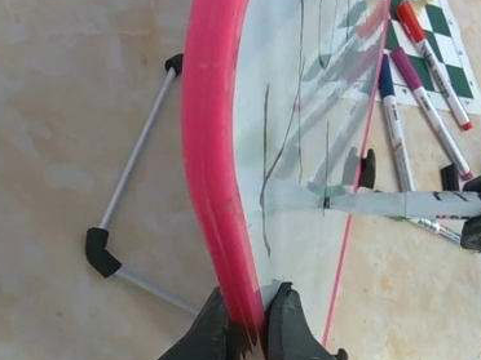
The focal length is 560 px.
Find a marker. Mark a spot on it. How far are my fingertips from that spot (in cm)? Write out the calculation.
Where the fingertips would meet: pixel (251, 305), depth ≈ 14.9 cm
Marker: pixel (407, 16), depth ≈ 54.2 cm
Ahead = object depth - fingertip depth = 54.2 - 14.9 = 39.3 cm
Right of the fingertips ≈ 15.3 cm
Down from the fingertips ≈ -23.0 cm
Straight-line distance = √(ahead² + right² + down²) = √(39.3² + 15.3² + (-23.0)²) = 48.0 cm
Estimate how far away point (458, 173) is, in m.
0.526
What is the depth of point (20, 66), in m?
0.288
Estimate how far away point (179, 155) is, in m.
0.333
